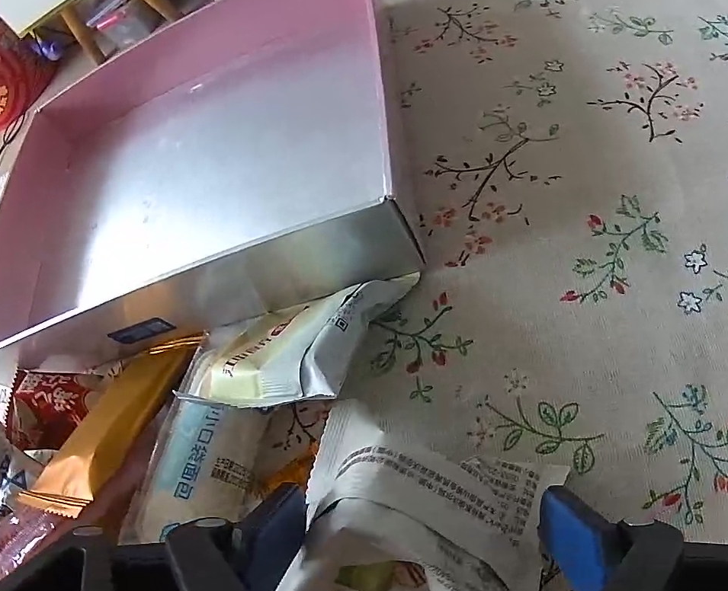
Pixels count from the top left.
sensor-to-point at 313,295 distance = 22 cm
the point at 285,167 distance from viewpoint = 27 cm
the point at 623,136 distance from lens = 22 cm
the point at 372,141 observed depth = 26 cm
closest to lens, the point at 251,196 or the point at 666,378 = the point at 666,378
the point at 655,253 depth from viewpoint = 19 cm
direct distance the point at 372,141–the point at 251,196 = 6 cm
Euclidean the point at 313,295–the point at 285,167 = 8 cm
